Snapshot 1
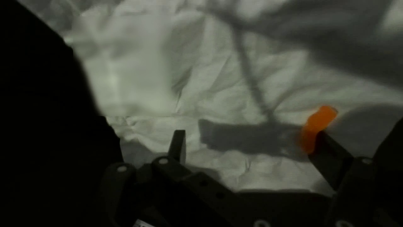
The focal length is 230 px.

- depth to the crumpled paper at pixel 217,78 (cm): 14.3
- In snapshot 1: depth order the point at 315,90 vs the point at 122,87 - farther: point at 122,87
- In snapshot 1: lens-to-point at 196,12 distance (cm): 11.6
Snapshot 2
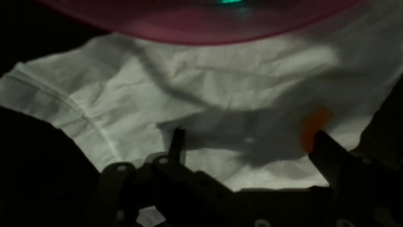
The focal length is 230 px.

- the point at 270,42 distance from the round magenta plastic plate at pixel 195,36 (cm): 3.8
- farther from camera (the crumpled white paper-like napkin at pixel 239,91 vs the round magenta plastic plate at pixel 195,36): crumpled white paper-like napkin
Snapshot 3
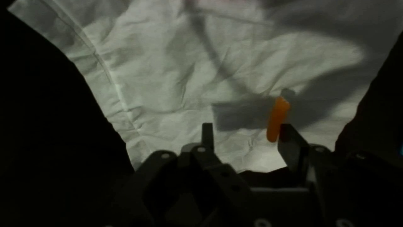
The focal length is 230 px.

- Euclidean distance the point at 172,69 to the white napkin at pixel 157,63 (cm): 1.1
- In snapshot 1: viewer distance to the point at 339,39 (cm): 11.2
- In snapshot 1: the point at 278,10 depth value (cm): 10.8
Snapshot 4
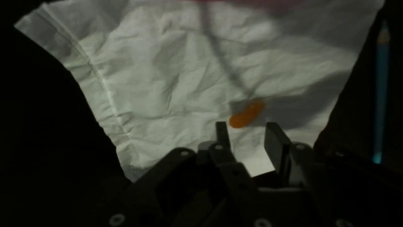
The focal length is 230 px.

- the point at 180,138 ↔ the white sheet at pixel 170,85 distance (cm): 6.4
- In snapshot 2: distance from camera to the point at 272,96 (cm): 13.9
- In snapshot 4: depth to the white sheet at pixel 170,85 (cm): 17.6
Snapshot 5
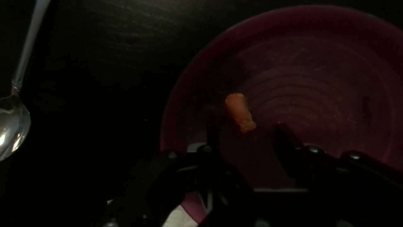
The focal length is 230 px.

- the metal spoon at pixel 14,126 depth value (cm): 17.9
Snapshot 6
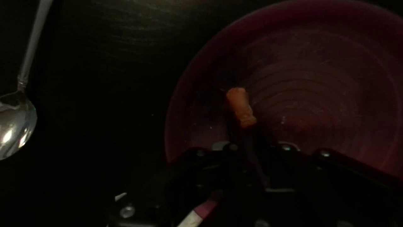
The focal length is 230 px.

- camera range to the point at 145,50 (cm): 16.5
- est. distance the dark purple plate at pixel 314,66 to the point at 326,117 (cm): 3.9
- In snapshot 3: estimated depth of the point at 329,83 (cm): 16.8
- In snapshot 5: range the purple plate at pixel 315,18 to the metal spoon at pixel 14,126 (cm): 22.9
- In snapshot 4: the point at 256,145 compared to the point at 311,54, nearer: point at 311,54
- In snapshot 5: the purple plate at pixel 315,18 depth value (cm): 14.5
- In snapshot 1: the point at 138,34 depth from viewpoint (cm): 13.2
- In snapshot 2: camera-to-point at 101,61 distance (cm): 10.8
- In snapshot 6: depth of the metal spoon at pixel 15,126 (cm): 17.7
